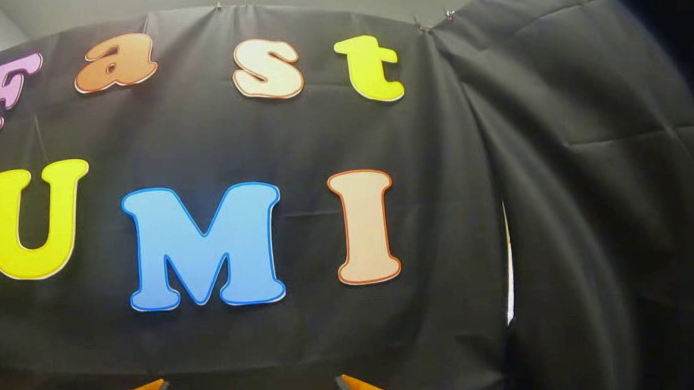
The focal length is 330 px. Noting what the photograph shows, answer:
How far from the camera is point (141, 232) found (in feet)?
1.837

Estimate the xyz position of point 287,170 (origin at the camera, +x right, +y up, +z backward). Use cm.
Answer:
(-13.2, 6.4, -72.2)

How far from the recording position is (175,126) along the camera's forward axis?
653 mm

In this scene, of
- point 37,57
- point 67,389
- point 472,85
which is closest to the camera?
point 67,389

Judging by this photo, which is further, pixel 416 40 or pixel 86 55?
pixel 416 40

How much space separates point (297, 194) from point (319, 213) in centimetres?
6.9

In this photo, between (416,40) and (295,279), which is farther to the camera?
(416,40)

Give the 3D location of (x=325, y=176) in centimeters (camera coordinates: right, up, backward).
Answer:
(-4.9, 4.9, -75.3)

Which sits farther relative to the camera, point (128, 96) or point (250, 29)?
point (250, 29)

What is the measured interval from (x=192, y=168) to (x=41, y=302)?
50.5 centimetres

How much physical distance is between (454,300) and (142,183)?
0.817 m

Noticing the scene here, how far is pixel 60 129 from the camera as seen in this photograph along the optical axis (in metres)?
0.538

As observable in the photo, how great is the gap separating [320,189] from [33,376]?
2.901 ft

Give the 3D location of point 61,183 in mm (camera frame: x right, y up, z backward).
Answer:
(-617, 63, -507)

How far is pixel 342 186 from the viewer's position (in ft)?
2.497

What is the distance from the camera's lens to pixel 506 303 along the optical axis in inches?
31.19

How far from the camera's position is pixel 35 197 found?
0.474 m

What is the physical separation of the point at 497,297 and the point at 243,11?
122.1 centimetres

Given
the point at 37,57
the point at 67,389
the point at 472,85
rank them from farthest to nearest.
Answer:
the point at 472,85, the point at 37,57, the point at 67,389

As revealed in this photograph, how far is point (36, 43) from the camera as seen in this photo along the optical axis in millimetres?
544

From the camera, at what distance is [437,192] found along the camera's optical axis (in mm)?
848

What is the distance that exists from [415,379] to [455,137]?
75.0cm

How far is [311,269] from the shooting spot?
0.679 m
